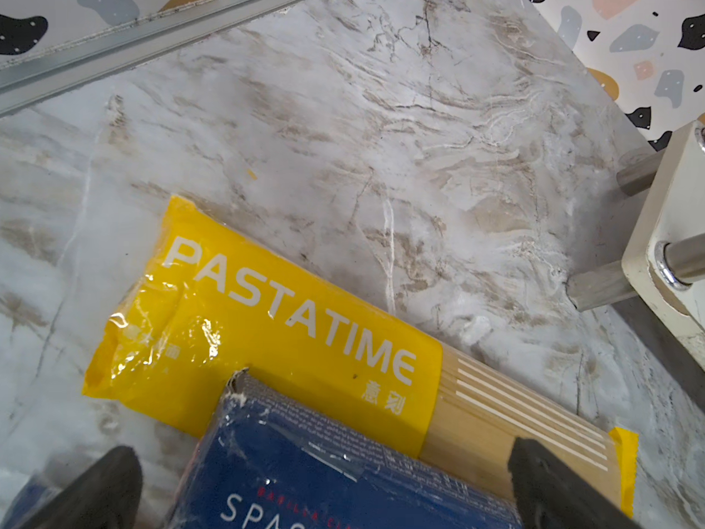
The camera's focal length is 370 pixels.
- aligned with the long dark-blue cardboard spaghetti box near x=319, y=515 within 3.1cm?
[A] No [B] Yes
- A
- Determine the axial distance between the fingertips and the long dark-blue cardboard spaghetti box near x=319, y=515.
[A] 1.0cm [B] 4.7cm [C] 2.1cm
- C
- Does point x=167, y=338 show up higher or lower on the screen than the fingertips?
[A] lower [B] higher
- B
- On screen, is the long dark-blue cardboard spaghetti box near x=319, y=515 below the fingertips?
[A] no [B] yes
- B
